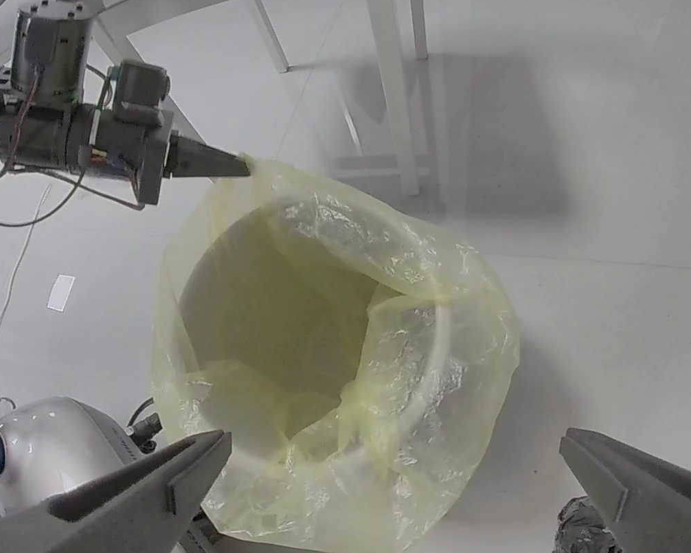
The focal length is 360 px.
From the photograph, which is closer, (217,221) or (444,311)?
(444,311)

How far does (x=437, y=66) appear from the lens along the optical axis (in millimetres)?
667

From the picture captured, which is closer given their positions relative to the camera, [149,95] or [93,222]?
[149,95]

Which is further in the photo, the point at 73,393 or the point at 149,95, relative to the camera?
the point at 73,393

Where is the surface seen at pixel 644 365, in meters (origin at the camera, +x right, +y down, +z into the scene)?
(0.397, 0.125, 0.371)

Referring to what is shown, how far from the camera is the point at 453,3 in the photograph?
2.477 feet

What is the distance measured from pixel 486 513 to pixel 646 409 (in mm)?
250

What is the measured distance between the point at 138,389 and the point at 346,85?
71.3cm

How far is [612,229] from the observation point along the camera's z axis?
0.448 m

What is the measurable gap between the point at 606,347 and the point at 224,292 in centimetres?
47.1

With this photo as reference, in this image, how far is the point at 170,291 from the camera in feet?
0.973

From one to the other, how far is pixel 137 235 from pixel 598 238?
2.795ft

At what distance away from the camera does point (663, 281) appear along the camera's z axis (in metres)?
0.398

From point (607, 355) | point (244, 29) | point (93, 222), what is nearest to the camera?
point (607, 355)

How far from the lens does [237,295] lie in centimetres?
33.2

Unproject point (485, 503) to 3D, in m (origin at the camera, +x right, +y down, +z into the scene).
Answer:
(0.166, 0.284, 0.376)

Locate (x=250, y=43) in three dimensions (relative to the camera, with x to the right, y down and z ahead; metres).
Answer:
(-0.285, -0.651, 0.887)

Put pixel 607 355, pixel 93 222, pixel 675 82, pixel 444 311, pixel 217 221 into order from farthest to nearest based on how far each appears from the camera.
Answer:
pixel 93 222, pixel 675 82, pixel 607 355, pixel 217 221, pixel 444 311

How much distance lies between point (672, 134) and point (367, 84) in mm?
631

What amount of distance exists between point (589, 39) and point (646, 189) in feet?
1.456

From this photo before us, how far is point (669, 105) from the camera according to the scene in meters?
0.492

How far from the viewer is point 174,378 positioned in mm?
262

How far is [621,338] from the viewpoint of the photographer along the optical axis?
393mm
